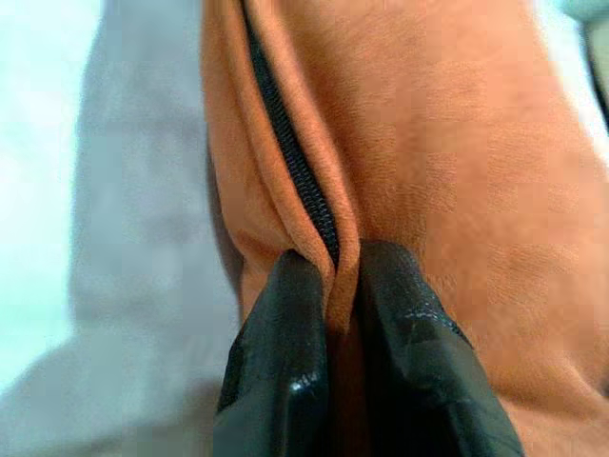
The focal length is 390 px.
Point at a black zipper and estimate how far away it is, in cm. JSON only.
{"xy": [314, 200], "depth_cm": 8.3}
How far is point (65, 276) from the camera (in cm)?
12.1
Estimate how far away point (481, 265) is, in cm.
9.9
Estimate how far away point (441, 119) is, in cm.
9.8
